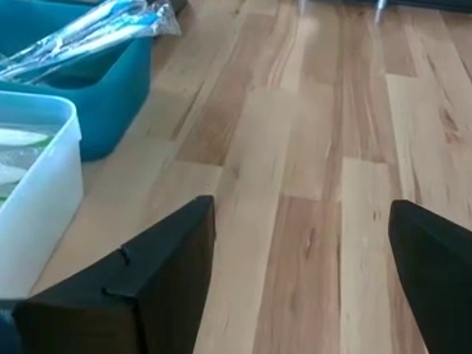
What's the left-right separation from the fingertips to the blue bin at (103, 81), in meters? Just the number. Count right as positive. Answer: -0.117
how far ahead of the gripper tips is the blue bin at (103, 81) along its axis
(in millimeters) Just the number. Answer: 176
